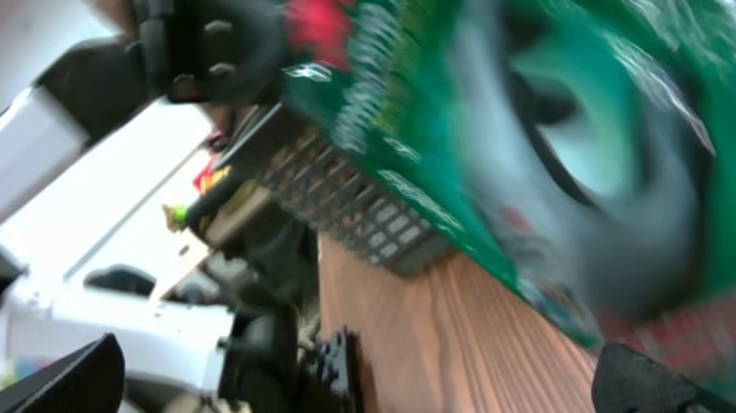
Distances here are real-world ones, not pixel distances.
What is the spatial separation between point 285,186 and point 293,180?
12 millimetres

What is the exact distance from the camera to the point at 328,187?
57.0cm

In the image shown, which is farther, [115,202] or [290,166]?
[115,202]

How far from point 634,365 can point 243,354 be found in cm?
37.8

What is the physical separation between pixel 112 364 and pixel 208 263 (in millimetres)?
2198

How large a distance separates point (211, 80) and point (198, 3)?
0.130 ft

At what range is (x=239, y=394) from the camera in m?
0.422

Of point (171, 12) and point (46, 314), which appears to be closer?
point (171, 12)

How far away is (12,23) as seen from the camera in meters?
2.056

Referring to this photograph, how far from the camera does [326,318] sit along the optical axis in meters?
0.729

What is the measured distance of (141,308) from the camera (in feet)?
1.412

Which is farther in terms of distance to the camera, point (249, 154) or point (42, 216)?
point (42, 216)

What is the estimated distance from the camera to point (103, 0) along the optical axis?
863mm

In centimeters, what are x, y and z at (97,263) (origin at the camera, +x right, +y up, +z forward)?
(-149.6, -31.2, 268.0)

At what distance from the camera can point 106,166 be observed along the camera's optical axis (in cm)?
250.9

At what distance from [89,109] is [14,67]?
2357mm

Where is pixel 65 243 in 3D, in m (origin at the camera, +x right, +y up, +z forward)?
(-1.649, -0.201, 2.633)

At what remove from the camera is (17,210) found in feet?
1.231

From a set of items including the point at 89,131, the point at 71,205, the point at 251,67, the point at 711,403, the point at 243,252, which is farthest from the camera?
the point at 71,205

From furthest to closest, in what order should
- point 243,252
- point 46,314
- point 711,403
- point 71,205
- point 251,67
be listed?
point 71,205, point 243,252, point 46,314, point 251,67, point 711,403

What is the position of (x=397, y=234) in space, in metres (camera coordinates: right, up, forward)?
(0.036, -0.034, 0.608)

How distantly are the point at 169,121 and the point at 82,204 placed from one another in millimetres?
670

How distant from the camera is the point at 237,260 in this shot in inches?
84.50
